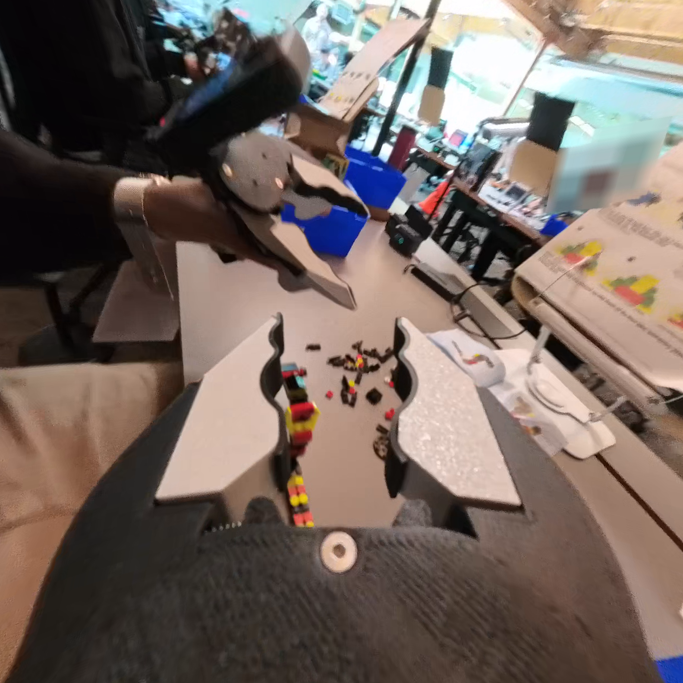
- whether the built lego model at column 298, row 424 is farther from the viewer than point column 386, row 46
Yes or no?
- No
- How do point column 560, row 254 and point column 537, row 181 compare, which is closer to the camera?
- Point column 560, row 254
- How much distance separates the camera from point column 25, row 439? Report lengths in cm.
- Approximately 27.7 cm
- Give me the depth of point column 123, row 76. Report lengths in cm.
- Approximately 73.7 cm
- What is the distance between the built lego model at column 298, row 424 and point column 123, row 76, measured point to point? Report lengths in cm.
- Approximately 99.5 cm
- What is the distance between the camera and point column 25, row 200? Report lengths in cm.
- Approximately 22.9 cm
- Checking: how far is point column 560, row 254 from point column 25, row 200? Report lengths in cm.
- Approximately 64.7 cm
